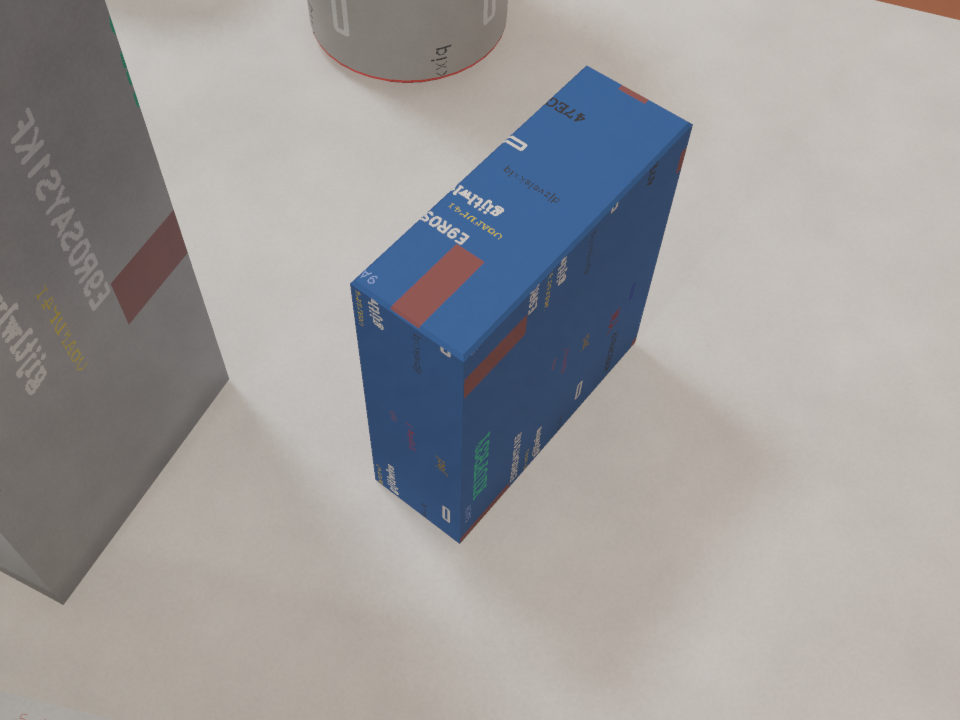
Input: what is distance of the box seen at x=514, y=297 to the camera
(in cm)
Output: 20.3 cm.
Input: Check whether the distance from the camera to the point at x=947, y=136 is below 20 cm. Write 1 for yes and 0 for no.
Output: 0
Input: the point at x=447, y=605 vs the point at x=549, y=263, which is further away
Output: The point at x=447, y=605.
Input: Which one is closer to the lens, the point at x=129, y=238 or the point at x=106, y=42, in this image?
Output: The point at x=106, y=42.
